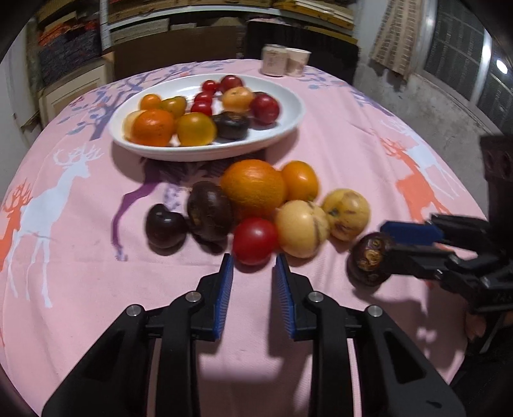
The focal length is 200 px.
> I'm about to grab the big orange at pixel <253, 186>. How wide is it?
3.7 cm
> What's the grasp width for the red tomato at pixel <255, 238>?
2.8 cm
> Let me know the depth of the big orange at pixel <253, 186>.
12.4 cm
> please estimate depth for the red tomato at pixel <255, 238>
11.8 cm
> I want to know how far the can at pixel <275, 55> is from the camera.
38.0 cm
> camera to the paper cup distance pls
40.1 cm
